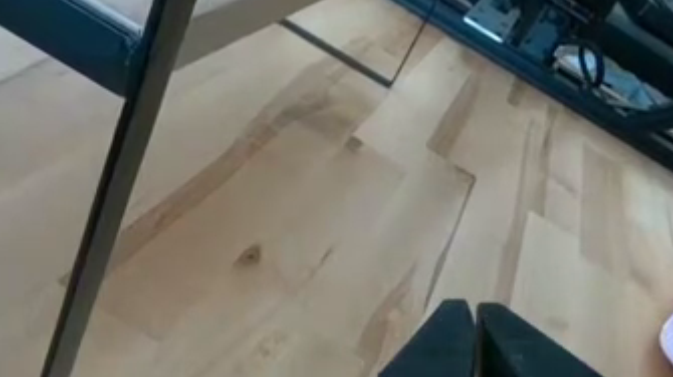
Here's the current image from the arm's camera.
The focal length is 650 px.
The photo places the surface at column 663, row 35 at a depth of 97.7 cm.
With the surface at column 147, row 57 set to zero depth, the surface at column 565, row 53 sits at 61.3 cm.
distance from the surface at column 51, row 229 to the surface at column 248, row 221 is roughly 8.0 cm
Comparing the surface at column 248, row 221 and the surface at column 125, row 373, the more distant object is the surface at column 248, row 221.
